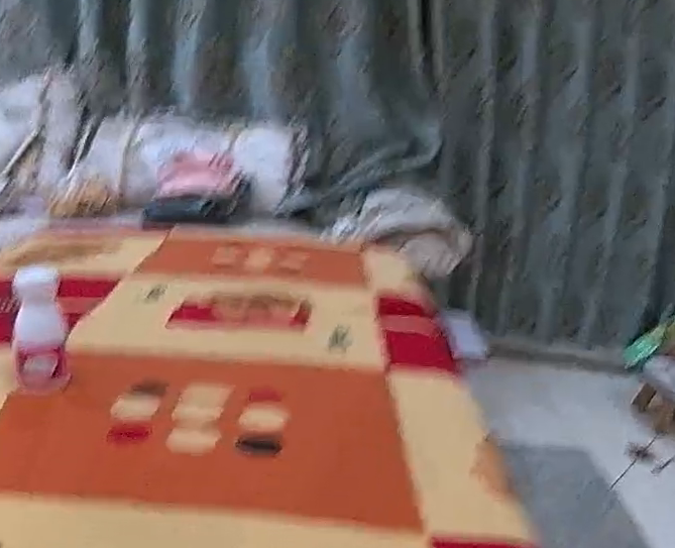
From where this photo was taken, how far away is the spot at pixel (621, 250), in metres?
2.21 m

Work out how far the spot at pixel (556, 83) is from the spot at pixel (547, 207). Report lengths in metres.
0.45 m

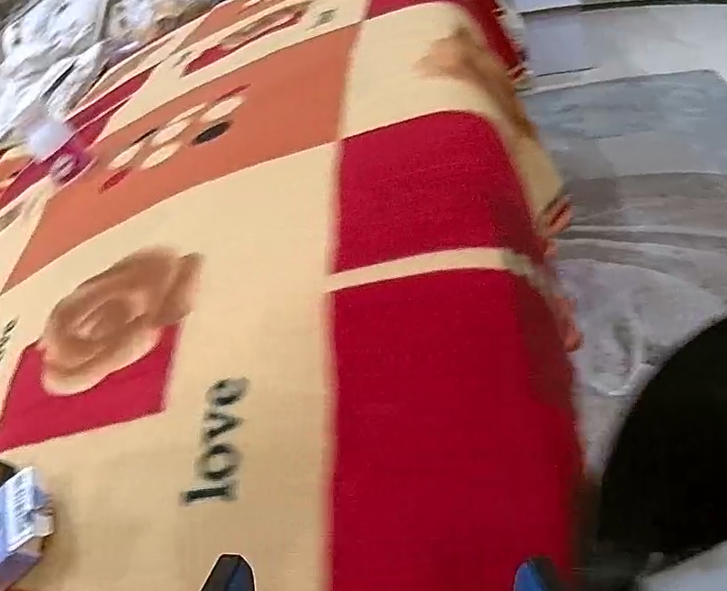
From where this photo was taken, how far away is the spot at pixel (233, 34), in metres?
0.69 m

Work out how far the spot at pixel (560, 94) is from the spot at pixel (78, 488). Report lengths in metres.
1.32 m

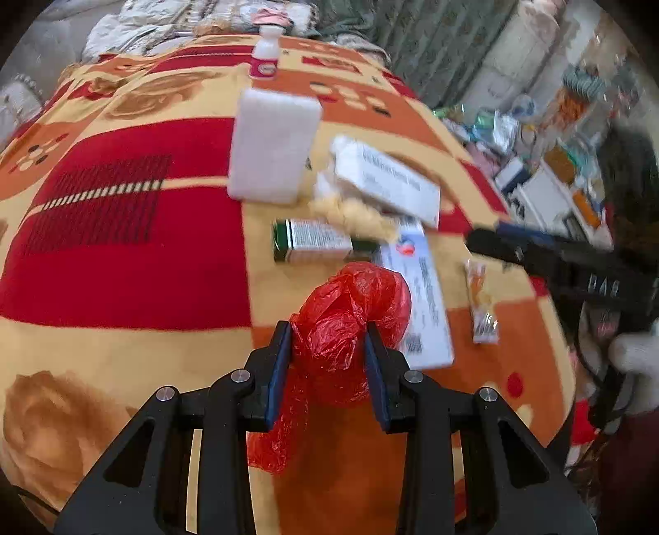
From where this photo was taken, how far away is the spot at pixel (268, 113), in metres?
0.14 m

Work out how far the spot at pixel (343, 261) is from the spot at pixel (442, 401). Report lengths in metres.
0.14 m

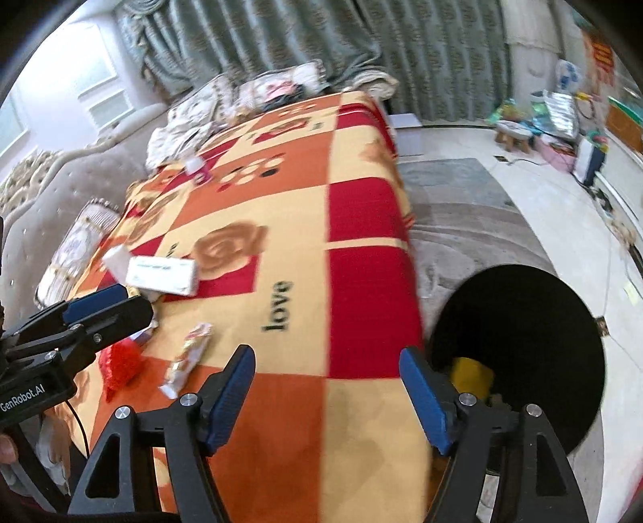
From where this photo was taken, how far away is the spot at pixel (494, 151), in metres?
1.13 m

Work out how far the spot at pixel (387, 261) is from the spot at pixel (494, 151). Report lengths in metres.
1.61 m

